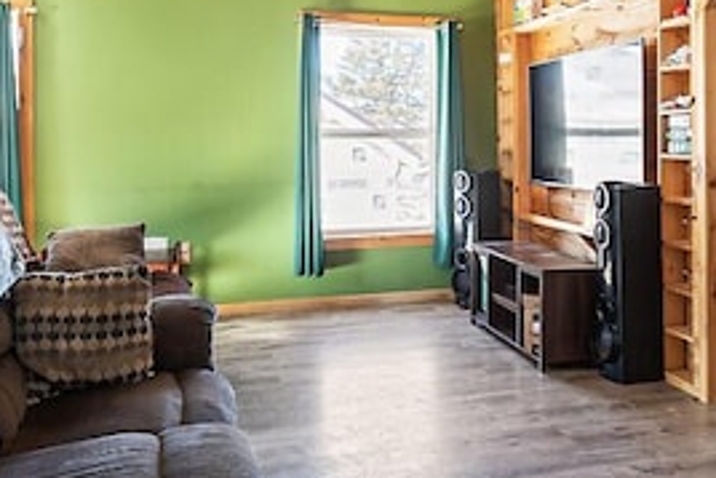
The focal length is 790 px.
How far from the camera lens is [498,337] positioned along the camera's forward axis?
16.4ft

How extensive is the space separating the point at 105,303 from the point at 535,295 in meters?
2.52

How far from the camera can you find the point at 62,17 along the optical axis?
18.2ft

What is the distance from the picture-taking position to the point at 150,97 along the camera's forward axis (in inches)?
224

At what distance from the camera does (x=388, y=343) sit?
5.02 meters

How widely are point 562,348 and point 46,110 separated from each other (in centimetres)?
374

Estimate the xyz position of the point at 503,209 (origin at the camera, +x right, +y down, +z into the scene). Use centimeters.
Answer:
(113, -24, 593)

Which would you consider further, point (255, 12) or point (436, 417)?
point (255, 12)

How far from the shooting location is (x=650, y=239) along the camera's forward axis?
3.97 meters

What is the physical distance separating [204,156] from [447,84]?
1850 millimetres

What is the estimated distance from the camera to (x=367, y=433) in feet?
11.6

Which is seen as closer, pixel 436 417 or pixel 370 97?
pixel 436 417

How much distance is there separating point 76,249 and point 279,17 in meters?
2.68

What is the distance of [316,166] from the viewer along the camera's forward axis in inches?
227

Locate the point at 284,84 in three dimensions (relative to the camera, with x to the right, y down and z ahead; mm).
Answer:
(-513, -1150, 5802)

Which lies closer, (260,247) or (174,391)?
(174,391)

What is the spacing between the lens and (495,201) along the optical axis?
5.75m

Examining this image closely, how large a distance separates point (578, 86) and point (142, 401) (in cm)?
325

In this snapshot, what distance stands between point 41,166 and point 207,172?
106 centimetres

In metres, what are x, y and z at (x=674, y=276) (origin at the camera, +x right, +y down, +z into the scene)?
(1.65, 0.19, 3.97)

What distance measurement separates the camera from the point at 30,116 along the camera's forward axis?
5.55m

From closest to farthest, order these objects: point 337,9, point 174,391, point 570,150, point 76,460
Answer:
point 76,460, point 174,391, point 570,150, point 337,9

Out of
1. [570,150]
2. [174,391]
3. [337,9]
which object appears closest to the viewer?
[174,391]
